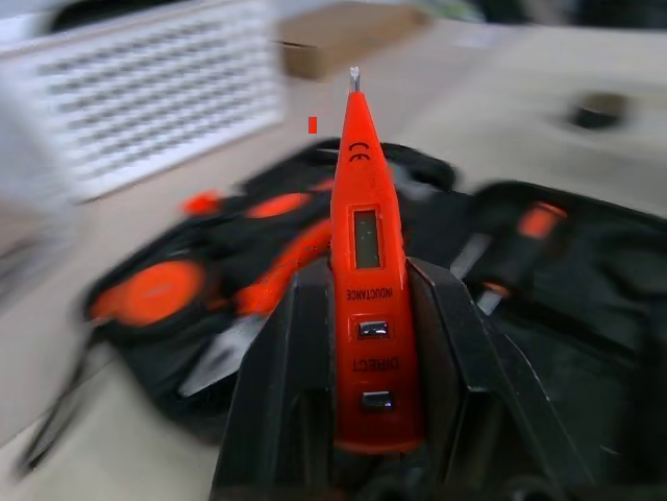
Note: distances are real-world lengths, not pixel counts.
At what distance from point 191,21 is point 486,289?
32.4 centimetres

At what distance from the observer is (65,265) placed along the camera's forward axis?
0.311m

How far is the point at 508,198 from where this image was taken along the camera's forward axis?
0.914 ft

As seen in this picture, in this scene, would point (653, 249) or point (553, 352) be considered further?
point (653, 249)

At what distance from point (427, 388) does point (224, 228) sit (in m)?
0.228

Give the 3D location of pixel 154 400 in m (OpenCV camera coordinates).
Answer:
(-0.081, 0.066, 0.185)

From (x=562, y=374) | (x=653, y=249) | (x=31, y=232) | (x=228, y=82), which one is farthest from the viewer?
(x=228, y=82)

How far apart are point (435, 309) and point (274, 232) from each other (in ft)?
0.673

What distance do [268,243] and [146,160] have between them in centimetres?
19.6

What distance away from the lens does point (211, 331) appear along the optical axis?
0.212m

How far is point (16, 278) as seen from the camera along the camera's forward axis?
0.917ft

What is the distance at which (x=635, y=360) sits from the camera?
0.183 m

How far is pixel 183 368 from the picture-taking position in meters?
0.196

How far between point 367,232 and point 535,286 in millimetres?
163

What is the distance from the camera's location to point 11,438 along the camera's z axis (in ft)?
0.655

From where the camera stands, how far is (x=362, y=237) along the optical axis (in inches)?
3.53

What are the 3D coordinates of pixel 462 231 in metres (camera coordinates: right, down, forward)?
(0.081, -0.014, 0.256)

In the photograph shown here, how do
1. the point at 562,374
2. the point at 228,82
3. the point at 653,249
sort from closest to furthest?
the point at 562,374 → the point at 653,249 → the point at 228,82

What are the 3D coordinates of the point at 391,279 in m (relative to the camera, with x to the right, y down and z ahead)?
(0.012, 0.005, 0.084)

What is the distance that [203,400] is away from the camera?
0.603ft

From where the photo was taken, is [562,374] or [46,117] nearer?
[562,374]

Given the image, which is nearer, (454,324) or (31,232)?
(454,324)
